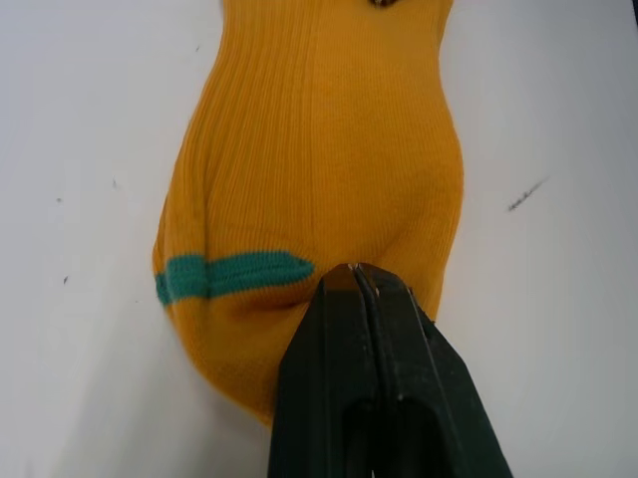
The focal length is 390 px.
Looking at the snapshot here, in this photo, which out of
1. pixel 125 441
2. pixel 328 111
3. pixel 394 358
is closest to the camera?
pixel 394 358

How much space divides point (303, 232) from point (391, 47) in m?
0.071

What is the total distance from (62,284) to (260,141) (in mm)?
67

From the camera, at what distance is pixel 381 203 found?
0.104 meters

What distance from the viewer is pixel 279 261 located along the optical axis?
96mm

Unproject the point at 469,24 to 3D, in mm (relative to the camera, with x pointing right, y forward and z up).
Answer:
(59, 152, 82)

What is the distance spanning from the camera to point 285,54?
0.414ft

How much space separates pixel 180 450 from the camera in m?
0.087

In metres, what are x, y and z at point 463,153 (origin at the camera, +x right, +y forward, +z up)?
(0.043, 0.117, 0.024)

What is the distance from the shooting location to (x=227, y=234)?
0.323 ft

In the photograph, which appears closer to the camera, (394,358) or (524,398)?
(394,358)

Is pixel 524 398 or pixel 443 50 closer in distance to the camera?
pixel 524 398

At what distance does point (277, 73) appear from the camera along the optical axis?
123mm

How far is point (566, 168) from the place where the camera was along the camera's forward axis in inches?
4.74

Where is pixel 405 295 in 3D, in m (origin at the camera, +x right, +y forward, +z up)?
(0.017, 0.075, -0.011)

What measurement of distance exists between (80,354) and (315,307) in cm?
6.6

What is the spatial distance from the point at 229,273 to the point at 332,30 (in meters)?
0.088

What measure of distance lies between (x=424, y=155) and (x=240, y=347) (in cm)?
6.9

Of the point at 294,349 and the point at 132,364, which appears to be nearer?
the point at 294,349

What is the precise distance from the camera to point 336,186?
0.350ft

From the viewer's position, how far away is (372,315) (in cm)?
6.8

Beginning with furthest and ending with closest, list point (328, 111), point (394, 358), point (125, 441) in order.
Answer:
point (328, 111), point (125, 441), point (394, 358)

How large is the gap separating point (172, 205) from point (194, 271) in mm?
20
